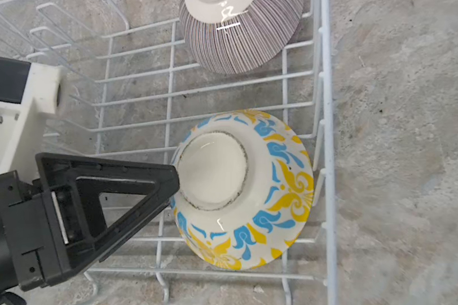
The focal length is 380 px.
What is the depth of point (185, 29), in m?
0.320
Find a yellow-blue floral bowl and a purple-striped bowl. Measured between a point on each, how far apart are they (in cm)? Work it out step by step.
Yellow-blue floral bowl: at (243, 188), depth ≈ 23.8 cm
Purple-striped bowl: at (247, 17), depth ≈ 29.3 cm
Difference across the image ≈ 12.2 cm
Depth difference = 29.3 - 23.8 = 5.5 cm
Straight-line distance = √(difference across the image² + depth difference²) = √(12.2² + 5.5²) = 13.4 cm
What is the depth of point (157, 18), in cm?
42.1
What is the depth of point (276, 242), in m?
0.247
